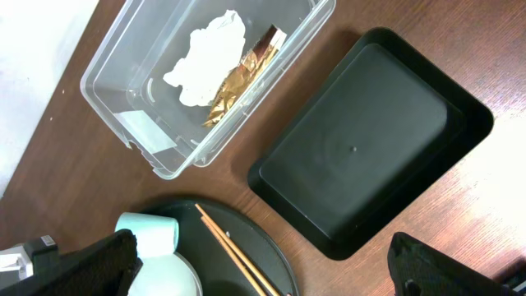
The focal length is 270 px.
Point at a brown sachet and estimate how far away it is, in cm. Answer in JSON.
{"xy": [242, 77], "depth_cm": 37.4}
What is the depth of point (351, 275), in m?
0.416
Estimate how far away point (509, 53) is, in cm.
32.4
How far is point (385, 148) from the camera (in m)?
0.374
